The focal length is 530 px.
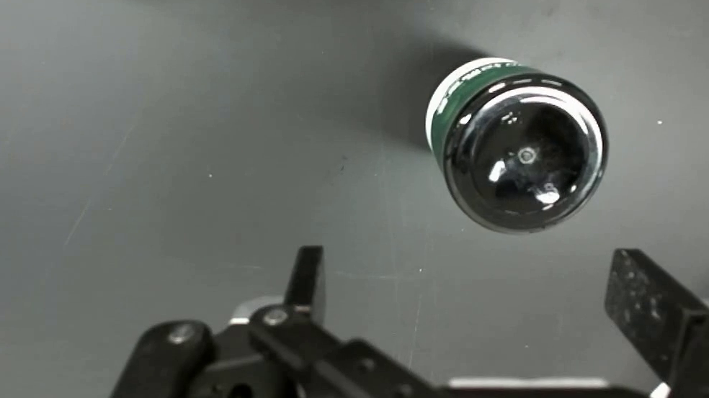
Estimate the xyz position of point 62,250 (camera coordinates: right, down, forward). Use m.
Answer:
(-0.190, 0.034, 0.350)

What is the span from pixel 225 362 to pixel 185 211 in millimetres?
242

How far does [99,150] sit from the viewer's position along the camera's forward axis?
1.073ft

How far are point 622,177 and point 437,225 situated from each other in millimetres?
116

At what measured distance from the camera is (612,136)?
312 millimetres

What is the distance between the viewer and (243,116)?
31.7cm

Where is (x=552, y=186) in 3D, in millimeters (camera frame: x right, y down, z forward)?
(76, -5, 200)

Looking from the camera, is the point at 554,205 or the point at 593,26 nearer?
the point at 554,205

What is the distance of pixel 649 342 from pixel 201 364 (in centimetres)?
11.2

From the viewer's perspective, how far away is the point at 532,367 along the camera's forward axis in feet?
1.21

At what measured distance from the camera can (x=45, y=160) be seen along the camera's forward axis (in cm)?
33.1

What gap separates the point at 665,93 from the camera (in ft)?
0.99

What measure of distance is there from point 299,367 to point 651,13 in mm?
292

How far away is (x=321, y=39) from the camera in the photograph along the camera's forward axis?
11.84 inches

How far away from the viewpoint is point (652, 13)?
11.38 inches

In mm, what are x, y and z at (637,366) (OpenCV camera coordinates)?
(199, 118, 364)

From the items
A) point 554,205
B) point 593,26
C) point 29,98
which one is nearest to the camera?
point 554,205

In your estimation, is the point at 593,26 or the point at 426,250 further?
the point at 426,250

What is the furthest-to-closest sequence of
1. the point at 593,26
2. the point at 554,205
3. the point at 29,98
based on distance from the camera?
the point at 29,98, the point at 593,26, the point at 554,205

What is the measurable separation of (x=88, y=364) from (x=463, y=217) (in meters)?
0.28

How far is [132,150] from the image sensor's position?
326mm

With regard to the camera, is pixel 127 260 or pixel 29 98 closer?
pixel 29 98

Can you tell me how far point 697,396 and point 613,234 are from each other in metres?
0.27
